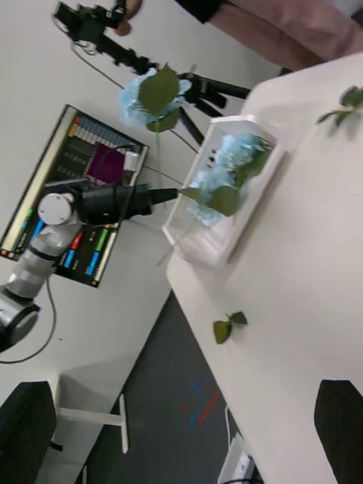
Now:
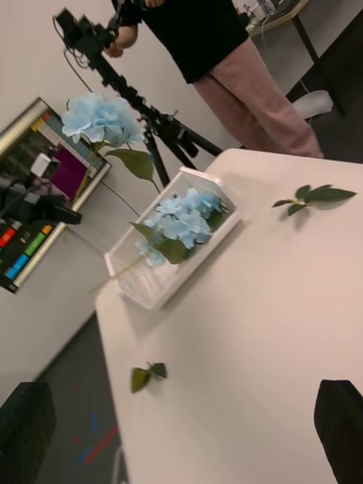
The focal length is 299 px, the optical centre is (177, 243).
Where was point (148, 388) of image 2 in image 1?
[232, 337]
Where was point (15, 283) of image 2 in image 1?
[95, 278]
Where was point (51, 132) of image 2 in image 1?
[86, 133]
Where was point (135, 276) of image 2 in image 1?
[195, 239]
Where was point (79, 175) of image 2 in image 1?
[122, 165]
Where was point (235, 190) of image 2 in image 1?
[274, 124]
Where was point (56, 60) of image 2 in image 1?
[70, 63]
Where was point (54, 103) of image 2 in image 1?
[81, 105]
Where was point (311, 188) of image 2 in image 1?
[358, 88]
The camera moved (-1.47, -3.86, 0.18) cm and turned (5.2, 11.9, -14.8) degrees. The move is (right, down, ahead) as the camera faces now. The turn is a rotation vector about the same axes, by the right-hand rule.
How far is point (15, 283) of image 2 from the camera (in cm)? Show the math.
Match in image 1: (95, 278)
Lens distortion: small
Without the rotation = (95, 278) rotated by (-5.2, -11.9, 14.8) degrees = (11, 277)
Parallax in y = 277 - 283 = -6 px, too small to triangulate
Estimated depth ≈ 182.0 cm
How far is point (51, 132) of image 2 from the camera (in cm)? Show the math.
Match in image 1: (86, 133)
Lens distortion: small
Without the rotation = (86, 133) rotated by (-5.2, -11.9, 14.8) degrees = (48, 127)
Parallax in y = 127 - 132 = -5 px, too small to triangulate
Estimated depth ≈ 202.3 cm
